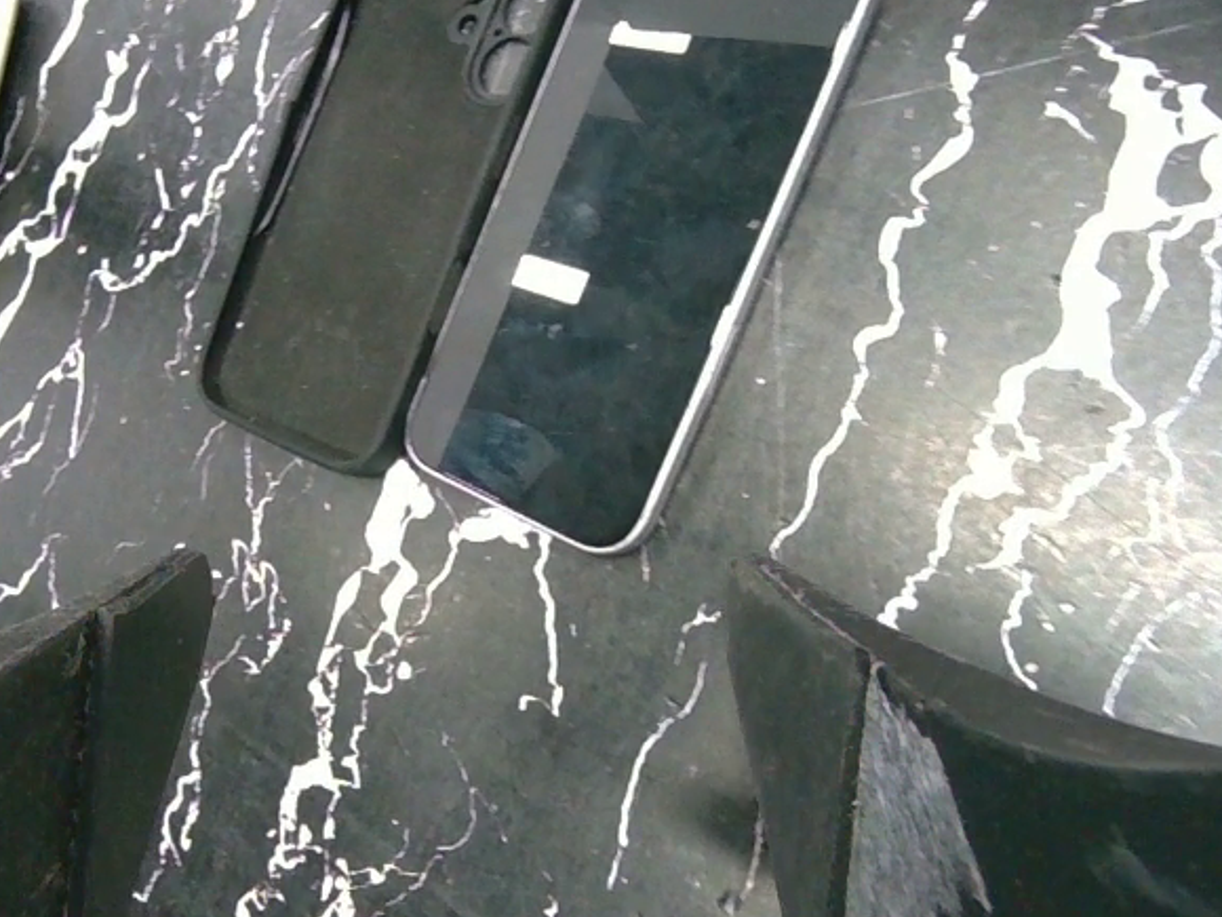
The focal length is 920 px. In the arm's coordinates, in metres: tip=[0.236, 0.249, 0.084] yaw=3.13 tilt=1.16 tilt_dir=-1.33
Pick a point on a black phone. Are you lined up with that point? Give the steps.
Black phone: at (708, 43)
Going straight down, the gripper lands at: (622, 597)
Error right in the image ≈ 0.032 m
Error up in the image ≈ 0.126 m
Image right, in the arm's axes = (cos(yaw), sin(yaw)) = (cos(3.13), sin(3.13)) = (-1.000, 0.012)
Image up, in the arm's axes = (-sin(yaw), cos(yaw)) = (-0.012, -1.000)
Move = error right × image right + error up × image up = 0.032 × (-1.000, 0.012) + 0.126 × (-0.012, -1.000) = (-0.034, -0.126) m
Target = tip + move = (0.236, 0.249) + (-0.034, -0.126) = (0.202, 0.123) m
Distance to move = √((-0.034)² + (-0.126)²) = 0.131 m
Lined up (within 0.02 m)? 0.131 ≥ 0.02, so no
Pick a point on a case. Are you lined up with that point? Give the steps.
Case: at (449, 13)
Going straight down, the gripper lands at: (622, 597)
Error right in the image ≈ -0.040 m
Error up in the image ≈ 0.163 m
Image right, in the arm's axes = (cos(yaw), sin(yaw)) = (cos(3.13), sin(3.13)) = (-1.000, 0.012)
Image up, in the arm's axes = (-sin(yaw), cos(yaw)) = (-0.012, -1.000)
Move = error right × image right + error up × image up = -0.040 × (-1.000, 0.012) + 0.163 × (-0.012, -1.000) = (0.038, -0.163) m
Target = tip + move = (0.236, 0.249) + (0.038, -0.163) = (0.274, 0.086) m
Distance to move = √(0.038² + (-0.163)²) = 0.167 m
Lined up (within 0.02 m)? 0.167 ≥ 0.02, so no
